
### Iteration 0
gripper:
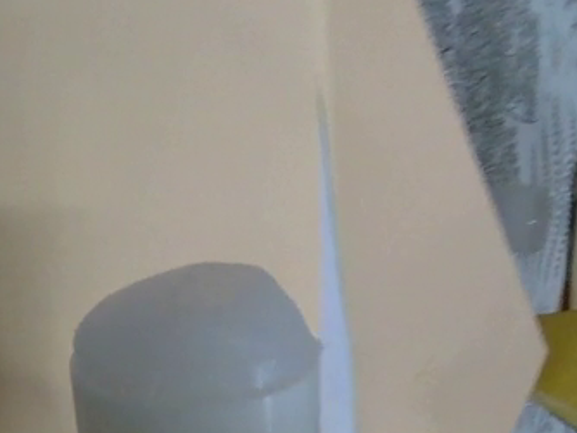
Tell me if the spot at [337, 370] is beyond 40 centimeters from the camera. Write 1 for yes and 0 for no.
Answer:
0
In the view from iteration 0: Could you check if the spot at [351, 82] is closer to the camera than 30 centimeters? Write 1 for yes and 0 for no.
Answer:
1

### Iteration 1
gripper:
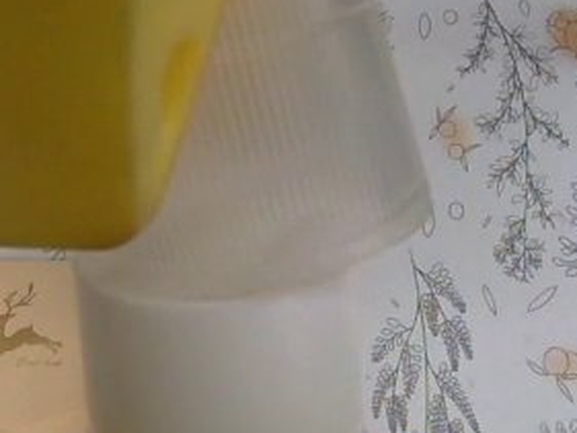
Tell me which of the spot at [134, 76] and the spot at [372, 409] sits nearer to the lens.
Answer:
spot at [134, 76]
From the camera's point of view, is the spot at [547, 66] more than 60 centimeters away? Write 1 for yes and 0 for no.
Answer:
0
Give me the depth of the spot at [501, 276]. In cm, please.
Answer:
28.8
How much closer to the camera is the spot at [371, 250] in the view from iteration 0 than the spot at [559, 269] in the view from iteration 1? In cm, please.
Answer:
9.6

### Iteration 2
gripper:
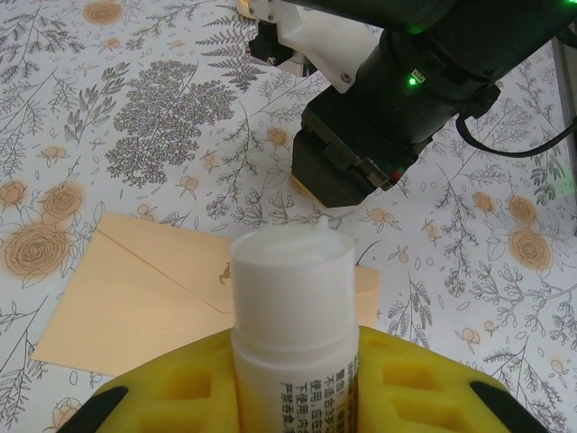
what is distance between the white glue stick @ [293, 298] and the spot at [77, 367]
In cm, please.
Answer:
22.9
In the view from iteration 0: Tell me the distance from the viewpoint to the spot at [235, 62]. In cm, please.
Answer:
14.0

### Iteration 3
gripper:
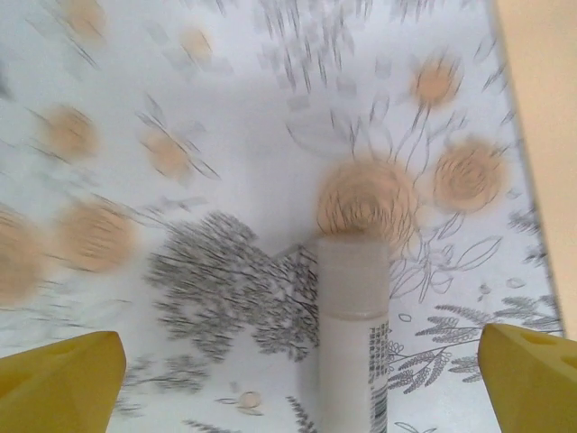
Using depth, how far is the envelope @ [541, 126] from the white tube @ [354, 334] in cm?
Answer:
10.8
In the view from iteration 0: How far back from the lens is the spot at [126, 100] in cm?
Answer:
11.6
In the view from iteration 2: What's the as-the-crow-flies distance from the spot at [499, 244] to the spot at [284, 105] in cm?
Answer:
23.9
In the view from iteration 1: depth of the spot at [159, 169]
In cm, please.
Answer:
4.7
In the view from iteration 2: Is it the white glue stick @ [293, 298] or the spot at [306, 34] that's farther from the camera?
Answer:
spot at [306, 34]
